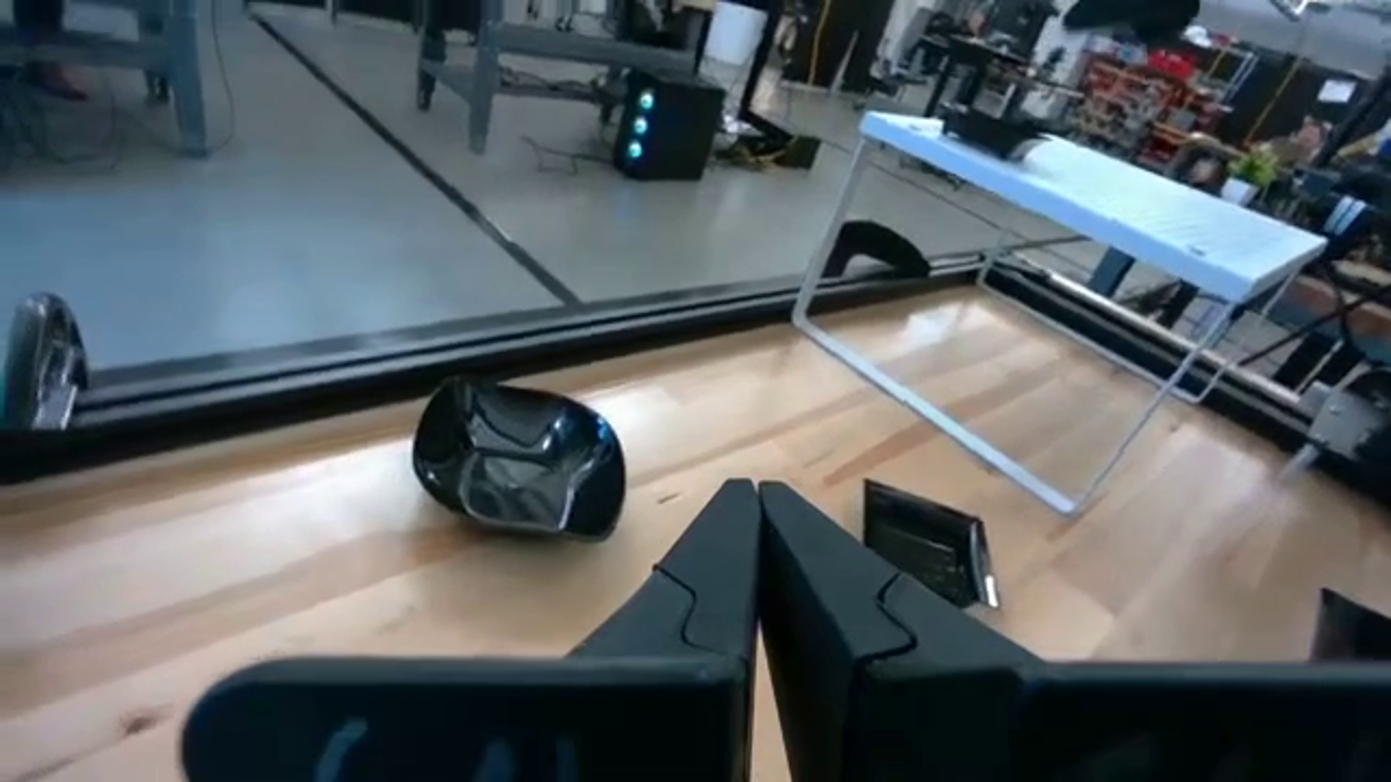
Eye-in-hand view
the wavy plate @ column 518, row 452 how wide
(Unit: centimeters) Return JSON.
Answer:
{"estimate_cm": 8.5}
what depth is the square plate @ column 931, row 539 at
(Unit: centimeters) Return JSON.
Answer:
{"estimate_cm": 34.0}
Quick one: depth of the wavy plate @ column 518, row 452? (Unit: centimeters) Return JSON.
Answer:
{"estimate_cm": 29.8}
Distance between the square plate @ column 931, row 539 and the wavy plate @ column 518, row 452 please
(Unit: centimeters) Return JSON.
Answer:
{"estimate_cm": 19.8}
